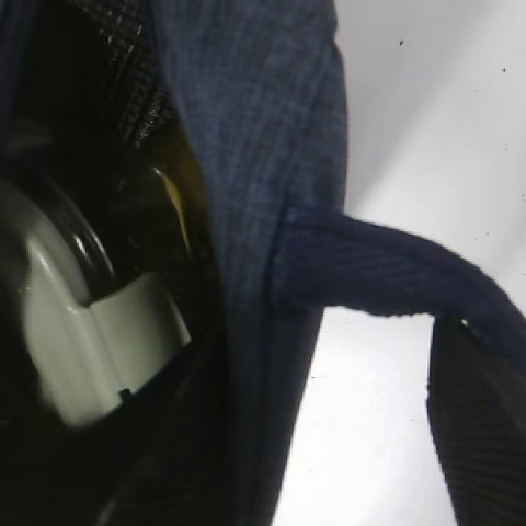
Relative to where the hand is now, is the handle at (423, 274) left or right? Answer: From what I can see, right.
